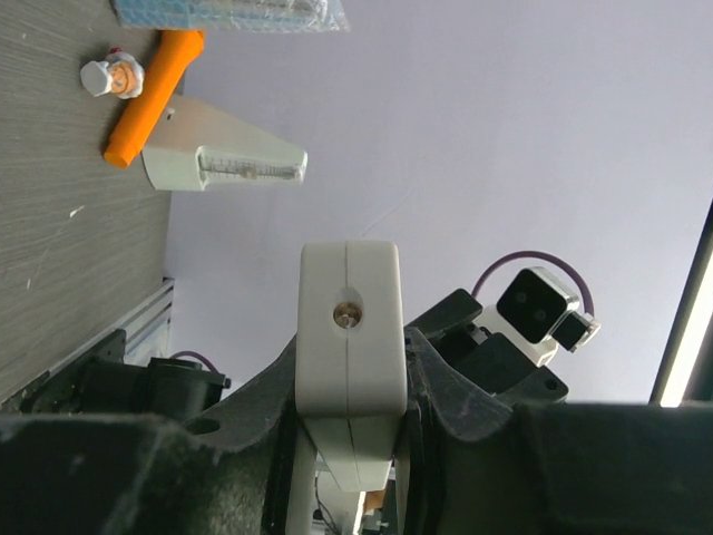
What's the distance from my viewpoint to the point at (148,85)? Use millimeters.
541 mm
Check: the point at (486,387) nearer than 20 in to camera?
Yes
